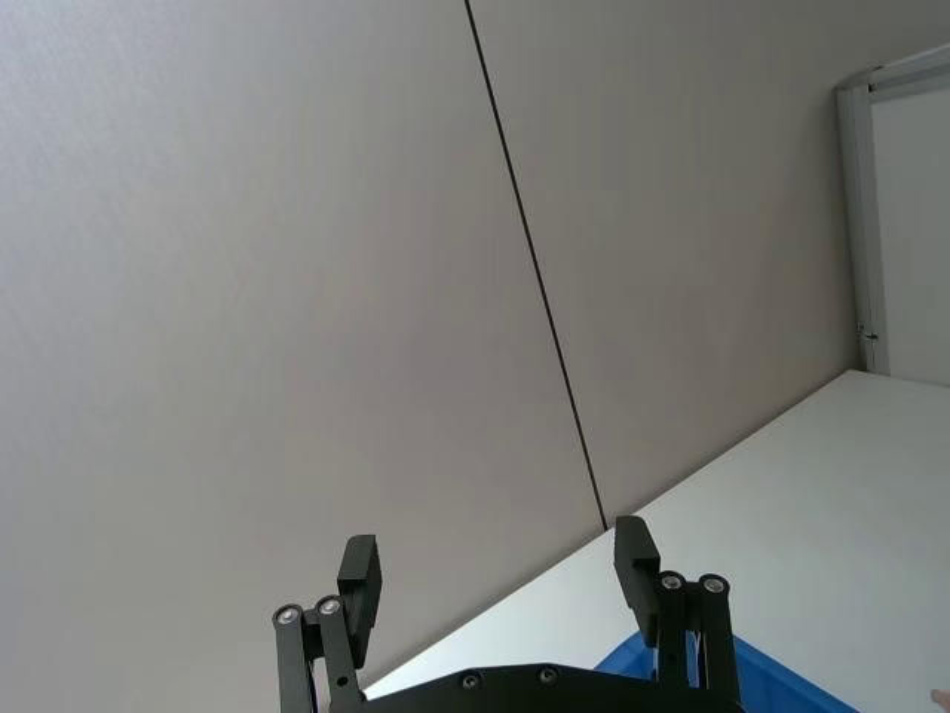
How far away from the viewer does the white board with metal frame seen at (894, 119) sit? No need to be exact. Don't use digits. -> Six hundred eight millimetres
